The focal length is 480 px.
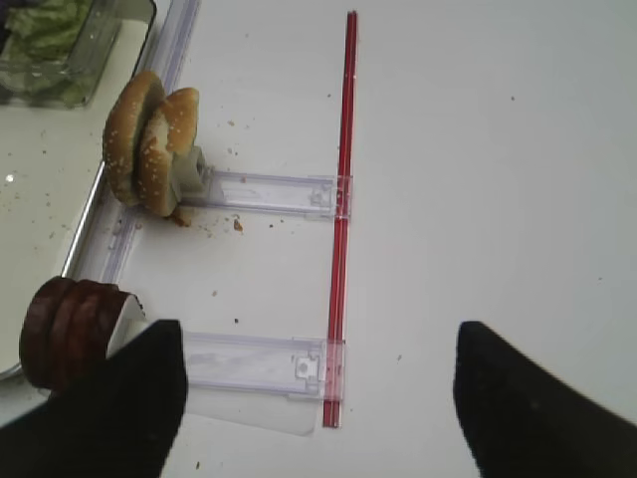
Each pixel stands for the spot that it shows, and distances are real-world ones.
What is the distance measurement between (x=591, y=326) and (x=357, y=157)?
0.712ft

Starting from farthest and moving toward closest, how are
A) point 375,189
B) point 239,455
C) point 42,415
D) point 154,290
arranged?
1. point 375,189
2. point 154,290
3. point 239,455
4. point 42,415

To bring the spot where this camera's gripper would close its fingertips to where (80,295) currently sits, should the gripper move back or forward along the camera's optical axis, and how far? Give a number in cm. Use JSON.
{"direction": "forward", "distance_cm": 15.7}

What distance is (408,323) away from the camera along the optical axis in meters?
0.34

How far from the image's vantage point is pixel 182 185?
1.195 ft

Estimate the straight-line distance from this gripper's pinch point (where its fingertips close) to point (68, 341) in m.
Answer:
0.20

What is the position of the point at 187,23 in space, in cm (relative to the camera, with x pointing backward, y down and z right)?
(-48.9, -20.0, -13.4)

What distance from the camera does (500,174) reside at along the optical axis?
0.41 meters

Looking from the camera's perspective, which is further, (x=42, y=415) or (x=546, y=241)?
(x=546, y=241)

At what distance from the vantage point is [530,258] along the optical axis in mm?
374

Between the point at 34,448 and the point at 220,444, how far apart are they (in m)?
0.26

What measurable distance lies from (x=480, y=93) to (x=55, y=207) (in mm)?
380

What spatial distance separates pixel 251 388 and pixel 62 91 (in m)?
0.30

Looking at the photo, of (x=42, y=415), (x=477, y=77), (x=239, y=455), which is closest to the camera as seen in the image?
(x=42, y=415)

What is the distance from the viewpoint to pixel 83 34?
412mm

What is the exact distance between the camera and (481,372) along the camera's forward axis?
0.10 meters

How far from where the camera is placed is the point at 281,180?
40.0 cm

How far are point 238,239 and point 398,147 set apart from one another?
16.1cm

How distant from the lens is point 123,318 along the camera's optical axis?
0.28m

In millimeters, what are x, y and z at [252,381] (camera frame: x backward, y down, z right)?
(-319, 103, -45)

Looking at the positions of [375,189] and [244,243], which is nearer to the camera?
[244,243]

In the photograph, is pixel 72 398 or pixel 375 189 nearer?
pixel 72 398

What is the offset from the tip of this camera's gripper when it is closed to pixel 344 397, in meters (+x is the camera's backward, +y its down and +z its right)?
(-0.197, 0.080, 0.015)

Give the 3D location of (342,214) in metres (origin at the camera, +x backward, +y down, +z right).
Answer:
(-0.386, -0.007, 0.017)

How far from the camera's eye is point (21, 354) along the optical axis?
0.847ft

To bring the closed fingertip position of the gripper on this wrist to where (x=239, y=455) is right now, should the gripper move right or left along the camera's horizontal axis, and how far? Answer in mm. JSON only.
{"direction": "left", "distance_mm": 49}

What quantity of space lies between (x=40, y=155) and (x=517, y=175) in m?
0.40
